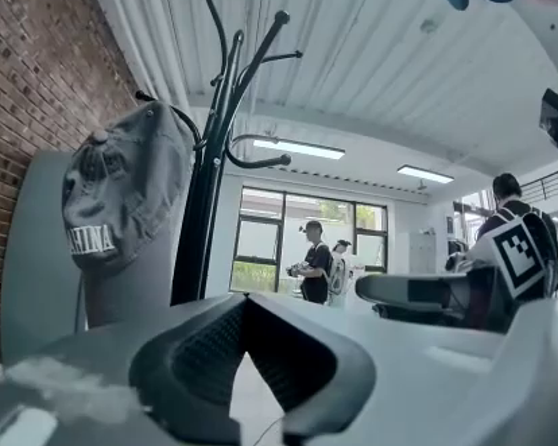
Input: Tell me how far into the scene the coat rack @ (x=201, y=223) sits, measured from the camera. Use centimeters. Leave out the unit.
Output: 29.2
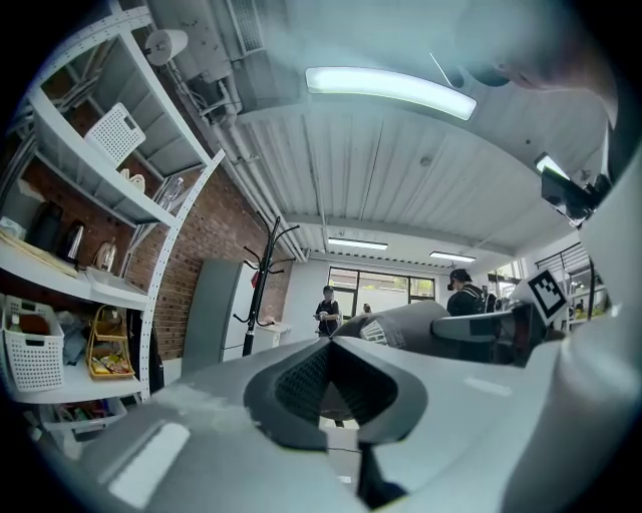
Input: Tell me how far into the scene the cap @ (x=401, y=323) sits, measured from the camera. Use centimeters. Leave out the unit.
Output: 18.6
